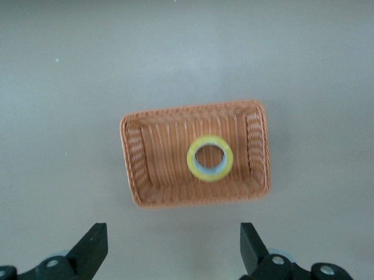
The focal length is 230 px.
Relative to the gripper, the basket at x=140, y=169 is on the left.
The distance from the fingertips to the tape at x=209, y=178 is 15.8 inches.
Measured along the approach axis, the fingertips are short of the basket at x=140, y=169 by 16.3 inches.
